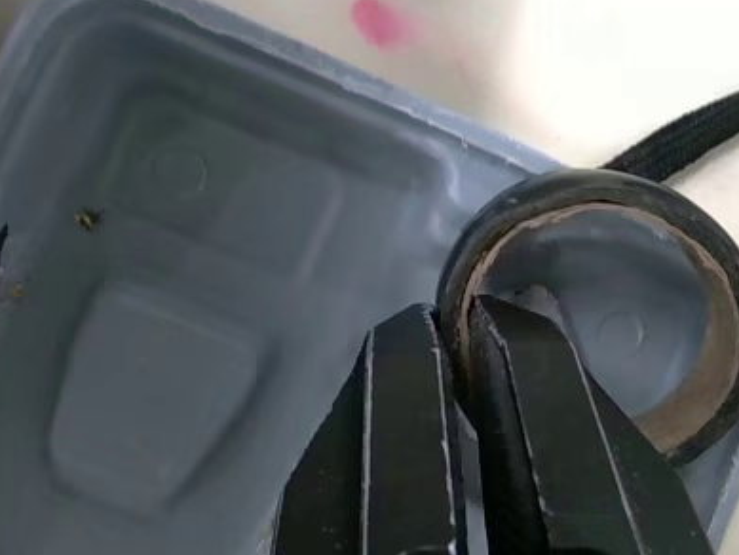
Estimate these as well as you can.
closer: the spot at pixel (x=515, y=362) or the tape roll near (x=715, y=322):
spot at pixel (x=515, y=362)
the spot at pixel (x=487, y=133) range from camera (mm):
99
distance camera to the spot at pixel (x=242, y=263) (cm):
11.2
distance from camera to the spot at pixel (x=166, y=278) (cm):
11.0
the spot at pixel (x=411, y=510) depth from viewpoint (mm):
60
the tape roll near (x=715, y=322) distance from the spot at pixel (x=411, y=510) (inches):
2.4
